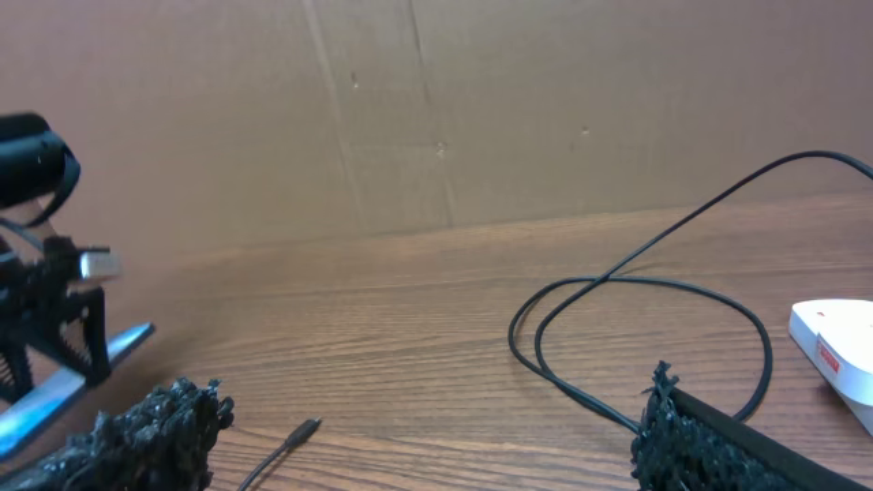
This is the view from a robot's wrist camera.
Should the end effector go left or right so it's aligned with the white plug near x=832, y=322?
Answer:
right
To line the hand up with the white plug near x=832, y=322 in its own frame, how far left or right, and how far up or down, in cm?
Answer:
27.6 right; 10.5 down
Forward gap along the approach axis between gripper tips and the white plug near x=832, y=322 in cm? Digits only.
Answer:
18.4
